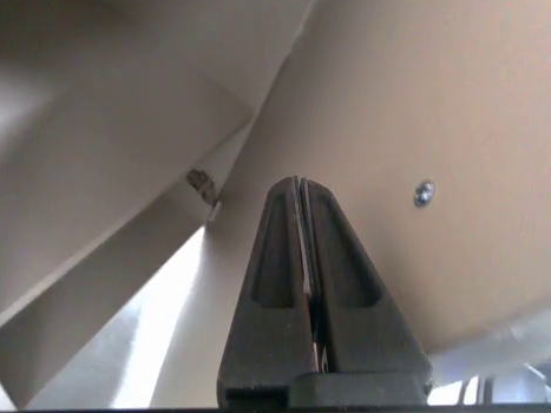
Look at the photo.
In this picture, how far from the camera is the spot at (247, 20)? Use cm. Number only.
45.7
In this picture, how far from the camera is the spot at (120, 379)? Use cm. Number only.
65.4
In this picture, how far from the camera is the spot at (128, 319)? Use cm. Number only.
70.7
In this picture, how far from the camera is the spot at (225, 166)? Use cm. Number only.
60.0
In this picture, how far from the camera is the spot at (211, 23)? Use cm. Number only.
48.2
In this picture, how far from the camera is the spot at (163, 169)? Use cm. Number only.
39.7
